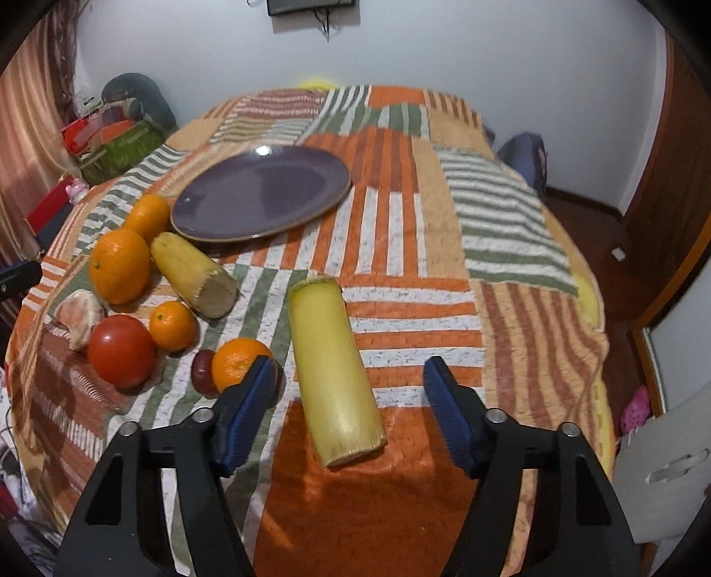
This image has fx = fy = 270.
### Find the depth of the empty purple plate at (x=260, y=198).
~26.8 cm.

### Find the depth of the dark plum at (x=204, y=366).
~14.2 cm.

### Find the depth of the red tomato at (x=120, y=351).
~12.1 cm.

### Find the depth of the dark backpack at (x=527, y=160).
~97.8 cm.

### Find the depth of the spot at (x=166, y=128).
~115.1 cm.

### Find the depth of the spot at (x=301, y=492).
~10.7 cm.

